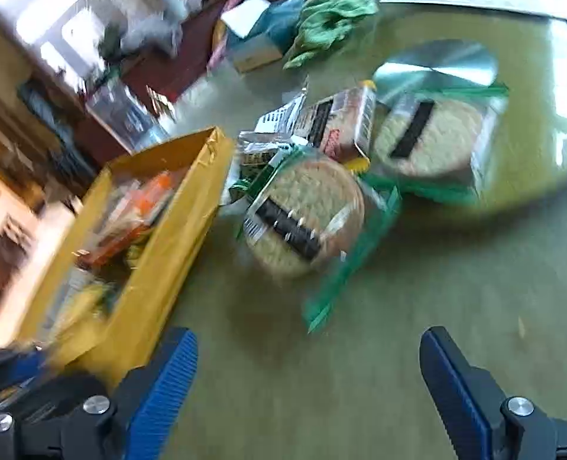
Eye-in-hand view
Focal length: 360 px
Looking at the point at column 332, row 166 and the point at column 159, row 55, what sits nearer the lens is the point at column 332, row 166.
Of the two, the point at column 372, row 4 and the point at column 200, row 10, the one nearest the camera is the point at column 372, row 4.
Measured point to point, the point at column 372, row 4 and the point at column 171, row 450 are 0.556 m apart.
The point at column 93, row 142 lies at roughly 1.261 m from the camera.
